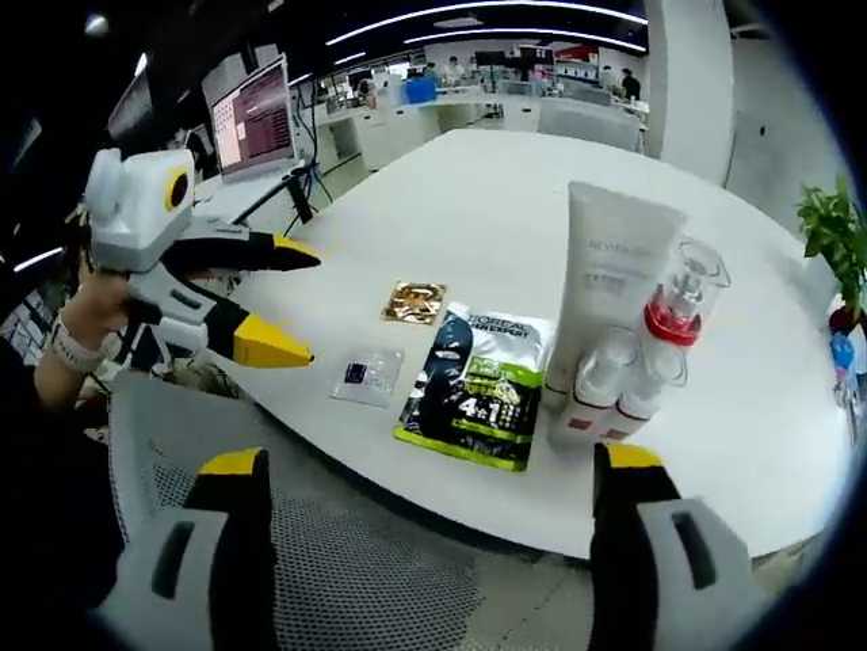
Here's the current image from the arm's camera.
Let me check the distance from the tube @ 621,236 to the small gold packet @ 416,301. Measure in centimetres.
It comes to 25 cm.
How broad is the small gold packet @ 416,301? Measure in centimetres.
I'd estimate 6 cm.
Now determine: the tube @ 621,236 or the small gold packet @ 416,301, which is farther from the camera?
The small gold packet lies farther out.
